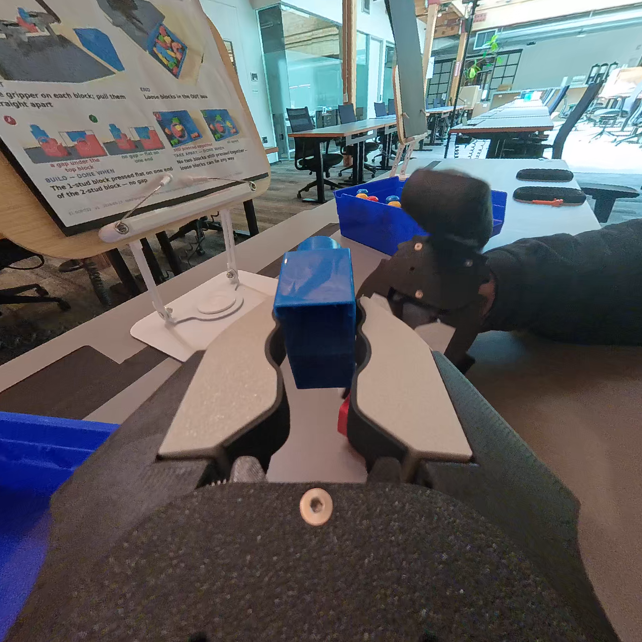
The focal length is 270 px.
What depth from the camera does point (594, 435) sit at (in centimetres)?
24.6

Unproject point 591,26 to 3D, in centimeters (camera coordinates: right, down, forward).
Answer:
(437.9, -476.9, 436.3)

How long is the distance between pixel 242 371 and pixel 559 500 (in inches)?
3.18

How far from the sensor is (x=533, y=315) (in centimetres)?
28.9

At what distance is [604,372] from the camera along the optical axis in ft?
0.981

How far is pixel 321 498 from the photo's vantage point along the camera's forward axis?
0.168 ft

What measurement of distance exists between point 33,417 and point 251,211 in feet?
8.550

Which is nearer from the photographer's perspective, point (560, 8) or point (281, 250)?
point (281, 250)

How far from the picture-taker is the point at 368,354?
0.302ft

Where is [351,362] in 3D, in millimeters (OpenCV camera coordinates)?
(14, 19, 127)

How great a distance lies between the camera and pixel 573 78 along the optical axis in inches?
182.41

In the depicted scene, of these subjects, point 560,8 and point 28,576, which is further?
point 560,8

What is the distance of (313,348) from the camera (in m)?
0.121

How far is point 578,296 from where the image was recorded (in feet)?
0.922

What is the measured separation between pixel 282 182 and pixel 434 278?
16.696 ft

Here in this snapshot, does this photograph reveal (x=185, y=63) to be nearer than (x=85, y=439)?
No

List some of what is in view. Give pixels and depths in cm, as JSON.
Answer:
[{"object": "blue mega block", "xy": [314, 312], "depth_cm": 10.7}, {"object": "grey table", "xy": [521, 399], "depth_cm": 28.0}]

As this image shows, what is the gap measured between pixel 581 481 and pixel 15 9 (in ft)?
1.997
